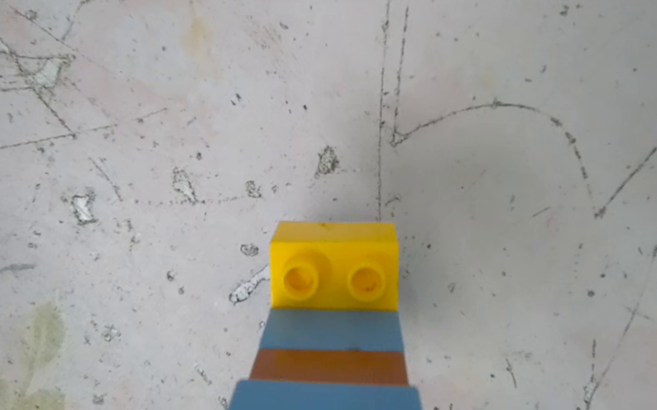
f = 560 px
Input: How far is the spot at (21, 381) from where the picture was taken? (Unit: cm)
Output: Approx. 21.4 cm
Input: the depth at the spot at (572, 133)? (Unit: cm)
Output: Approx. 18.4 cm
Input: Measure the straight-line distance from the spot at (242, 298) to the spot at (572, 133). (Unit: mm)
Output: Approx. 124 mm
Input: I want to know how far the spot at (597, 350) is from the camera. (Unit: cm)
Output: Approx. 20.0 cm
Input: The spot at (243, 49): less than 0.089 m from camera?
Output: Nope
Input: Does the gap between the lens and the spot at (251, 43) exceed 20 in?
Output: Nope
